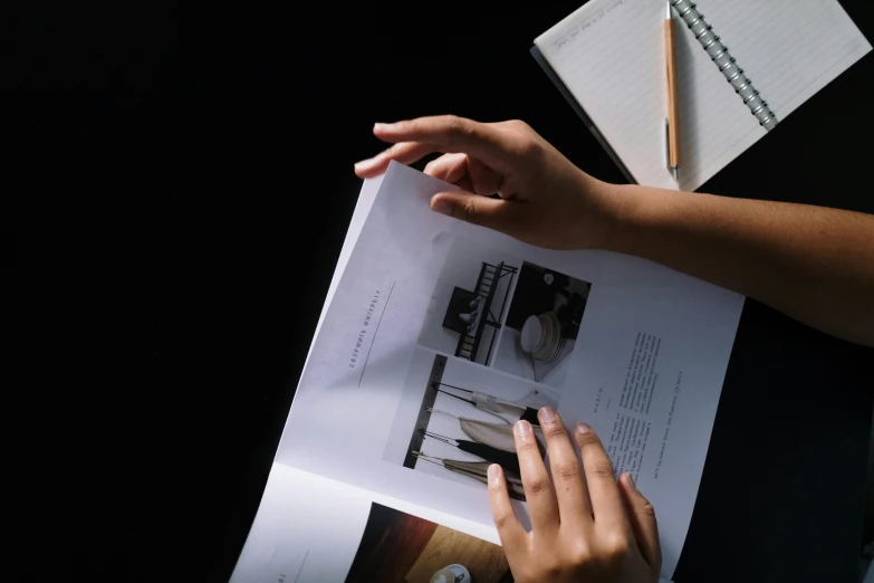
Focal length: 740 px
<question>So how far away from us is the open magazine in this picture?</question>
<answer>485 millimeters</answer>
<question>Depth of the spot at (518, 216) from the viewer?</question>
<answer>471 millimeters</answer>
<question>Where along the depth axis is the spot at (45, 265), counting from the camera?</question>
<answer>498 millimeters</answer>
